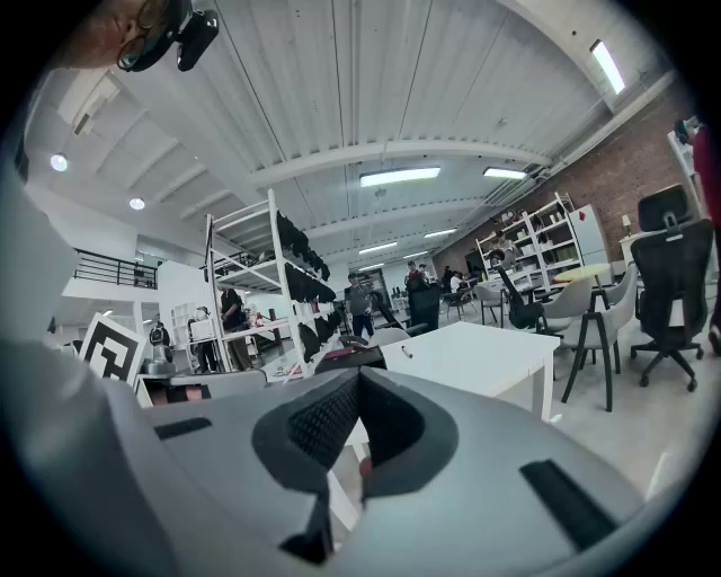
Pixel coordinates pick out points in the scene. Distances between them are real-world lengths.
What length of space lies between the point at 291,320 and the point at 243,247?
3.548 feet

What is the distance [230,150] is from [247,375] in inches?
87.60

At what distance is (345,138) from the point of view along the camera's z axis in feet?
5.302

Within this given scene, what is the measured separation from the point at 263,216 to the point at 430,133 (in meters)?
2.304

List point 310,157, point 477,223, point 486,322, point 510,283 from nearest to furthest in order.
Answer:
1. point 510,283
2. point 310,157
3. point 486,322
4. point 477,223

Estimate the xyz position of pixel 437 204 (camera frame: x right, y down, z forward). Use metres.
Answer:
(1.892, -1.966, 3.693)

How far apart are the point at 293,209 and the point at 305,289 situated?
220.9 centimetres

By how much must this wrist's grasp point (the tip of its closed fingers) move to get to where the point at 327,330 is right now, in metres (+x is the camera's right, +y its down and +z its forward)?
(-0.289, 0.362, 1.406)

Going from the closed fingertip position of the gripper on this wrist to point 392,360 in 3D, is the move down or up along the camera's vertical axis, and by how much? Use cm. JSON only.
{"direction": "down", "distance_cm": 25.5}

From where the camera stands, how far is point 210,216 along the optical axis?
104.5cm

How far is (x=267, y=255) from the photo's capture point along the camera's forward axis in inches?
52.45

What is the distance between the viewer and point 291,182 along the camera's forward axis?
209.5 cm

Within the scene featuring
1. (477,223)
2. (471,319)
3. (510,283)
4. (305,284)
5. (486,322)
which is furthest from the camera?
(477,223)

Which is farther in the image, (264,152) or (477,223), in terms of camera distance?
(477,223)

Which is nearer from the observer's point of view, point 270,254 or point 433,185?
point 270,254

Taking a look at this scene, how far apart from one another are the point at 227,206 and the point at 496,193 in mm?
5616

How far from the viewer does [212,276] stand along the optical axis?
3.287 ft

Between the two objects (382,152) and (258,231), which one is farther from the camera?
(382,152)

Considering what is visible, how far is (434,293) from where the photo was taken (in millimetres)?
1383

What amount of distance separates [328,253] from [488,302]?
3.914 meters

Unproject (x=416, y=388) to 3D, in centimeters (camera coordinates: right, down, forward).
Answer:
(2.9, 5.3, 7.8)

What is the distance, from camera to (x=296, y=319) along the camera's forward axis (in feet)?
3.444

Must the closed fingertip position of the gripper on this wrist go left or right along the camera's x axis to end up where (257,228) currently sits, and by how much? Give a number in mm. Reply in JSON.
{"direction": "left", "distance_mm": 855}

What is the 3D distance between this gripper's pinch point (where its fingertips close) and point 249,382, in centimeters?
12.7

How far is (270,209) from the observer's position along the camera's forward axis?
3.528 feet

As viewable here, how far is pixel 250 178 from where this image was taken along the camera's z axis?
1.674 meters

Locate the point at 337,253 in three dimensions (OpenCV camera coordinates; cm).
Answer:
(-61.3, -89.7, 461.6)
